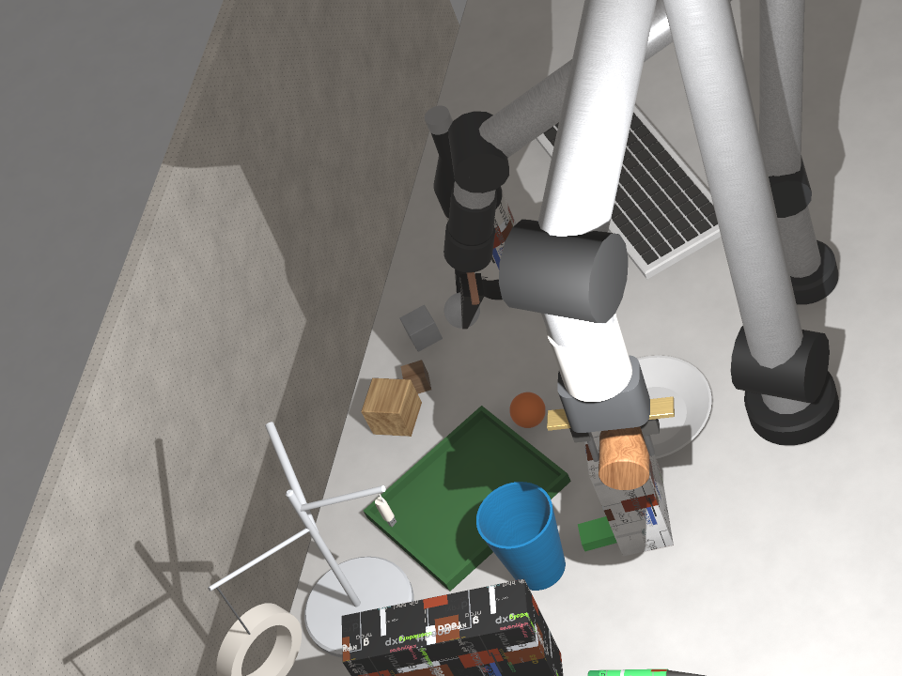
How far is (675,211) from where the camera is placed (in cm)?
275.1

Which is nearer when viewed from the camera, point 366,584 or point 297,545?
point 366,584

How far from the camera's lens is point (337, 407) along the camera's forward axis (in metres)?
3.396

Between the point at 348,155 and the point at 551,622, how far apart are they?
1.176 m

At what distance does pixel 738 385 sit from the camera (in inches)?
97.24

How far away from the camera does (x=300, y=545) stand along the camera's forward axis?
3266mm

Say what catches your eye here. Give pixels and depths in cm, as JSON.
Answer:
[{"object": "cylinder", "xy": [623, 458], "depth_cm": 208.4}, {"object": "block", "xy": [596, 533], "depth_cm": 249.4}]

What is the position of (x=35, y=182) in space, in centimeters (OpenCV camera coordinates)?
(-79.5, -29.7, 423.1)

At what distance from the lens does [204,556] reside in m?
2.974

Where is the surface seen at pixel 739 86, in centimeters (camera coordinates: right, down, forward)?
(27.9, -24.3, 213.8)

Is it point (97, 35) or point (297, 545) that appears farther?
point (97, 35)

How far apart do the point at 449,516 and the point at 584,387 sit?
625 mm

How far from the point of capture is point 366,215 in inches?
137.89

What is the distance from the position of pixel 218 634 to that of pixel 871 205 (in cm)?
105.4

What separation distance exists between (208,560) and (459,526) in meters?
0.542

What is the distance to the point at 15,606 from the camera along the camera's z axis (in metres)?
2.529

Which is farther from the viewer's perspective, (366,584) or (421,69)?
(421,69)

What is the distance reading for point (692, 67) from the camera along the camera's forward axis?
2110 millimetres
